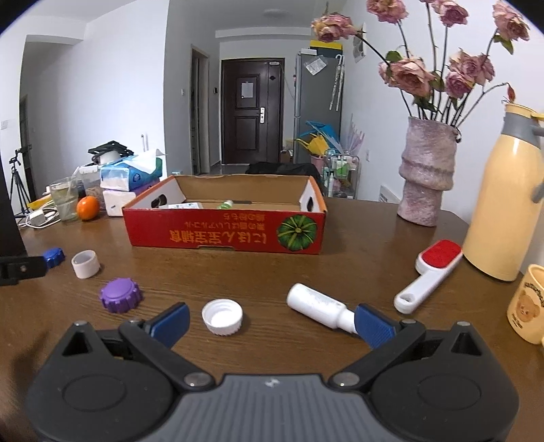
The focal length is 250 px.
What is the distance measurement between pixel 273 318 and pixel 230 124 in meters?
4.866

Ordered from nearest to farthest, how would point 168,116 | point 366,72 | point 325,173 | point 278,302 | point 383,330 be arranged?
point 383,330, point 278,302, point 366,72, point 325,173, point 168,116

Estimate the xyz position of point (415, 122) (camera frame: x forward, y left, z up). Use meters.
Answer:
(0.436, -0.308, 0.267)

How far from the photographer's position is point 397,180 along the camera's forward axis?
4.056ft

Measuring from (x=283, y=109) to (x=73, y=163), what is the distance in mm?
3701

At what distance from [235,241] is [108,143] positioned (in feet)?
1.515

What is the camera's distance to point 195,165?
11.984 feet

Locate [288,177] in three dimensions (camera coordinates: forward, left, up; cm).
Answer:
(55.7, -3.3, 15.3)

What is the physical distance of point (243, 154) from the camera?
4689 mm

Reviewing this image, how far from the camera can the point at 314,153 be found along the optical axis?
2.596 meters

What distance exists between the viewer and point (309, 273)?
347 mm

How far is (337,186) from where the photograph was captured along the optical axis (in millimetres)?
2031

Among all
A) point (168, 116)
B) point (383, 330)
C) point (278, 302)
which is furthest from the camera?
point (168, 116)

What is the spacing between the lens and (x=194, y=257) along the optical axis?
14.78 inches

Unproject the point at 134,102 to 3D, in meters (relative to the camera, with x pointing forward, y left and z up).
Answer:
(2.253, 1.601, 1.653)

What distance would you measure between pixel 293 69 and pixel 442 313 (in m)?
4.882

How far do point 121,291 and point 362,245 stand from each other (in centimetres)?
38.1

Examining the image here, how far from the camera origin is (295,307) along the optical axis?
27.0cm

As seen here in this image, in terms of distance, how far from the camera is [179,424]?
39 mm

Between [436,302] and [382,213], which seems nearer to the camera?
[436,302]

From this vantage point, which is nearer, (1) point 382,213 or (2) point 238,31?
(1) point 382,213

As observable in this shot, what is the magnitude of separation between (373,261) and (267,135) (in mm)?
4641

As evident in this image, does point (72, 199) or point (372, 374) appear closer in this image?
point (372, 374)
